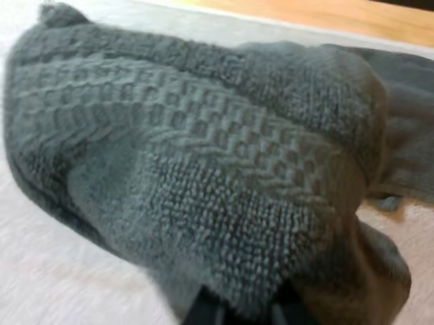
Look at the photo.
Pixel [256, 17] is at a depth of 426 mm.
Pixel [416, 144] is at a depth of 368 mm.
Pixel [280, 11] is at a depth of 427 mm.
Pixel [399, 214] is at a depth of 363 mm.
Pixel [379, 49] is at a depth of 412 mm.
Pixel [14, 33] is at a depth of 428 mm.
